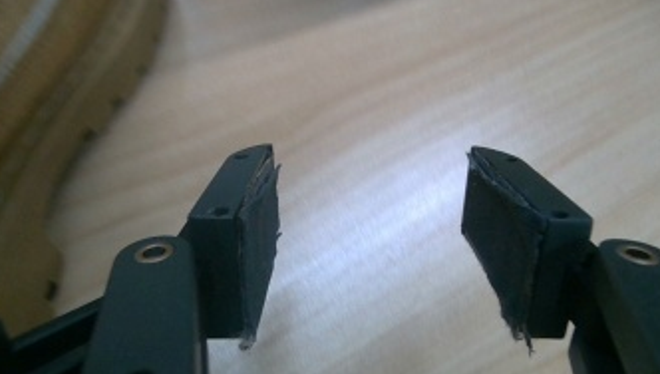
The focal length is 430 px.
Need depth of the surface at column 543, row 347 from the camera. 5.5 inches
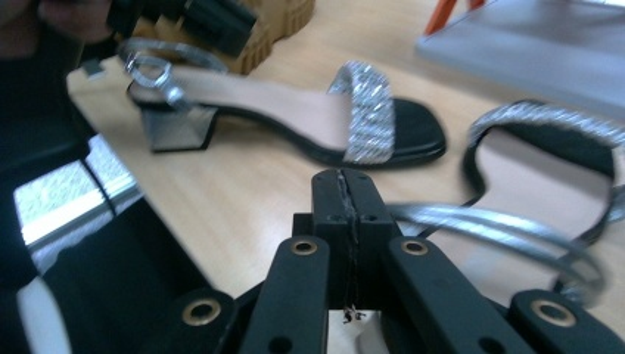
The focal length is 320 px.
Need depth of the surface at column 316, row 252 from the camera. 2.7 inches
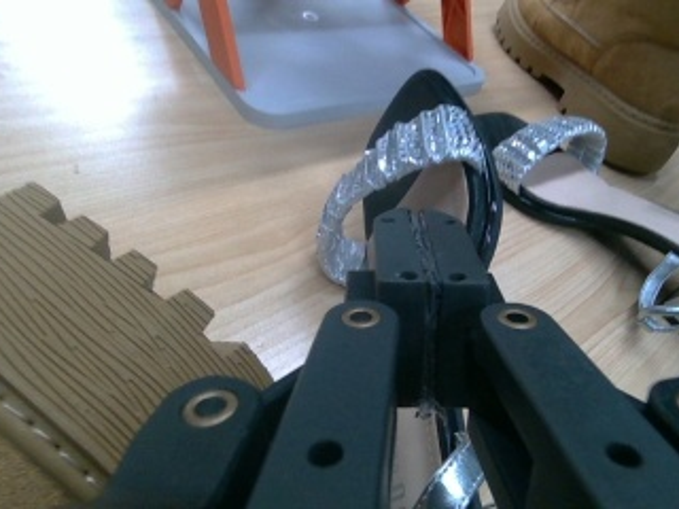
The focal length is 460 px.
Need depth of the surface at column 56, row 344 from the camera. 4.3 inches
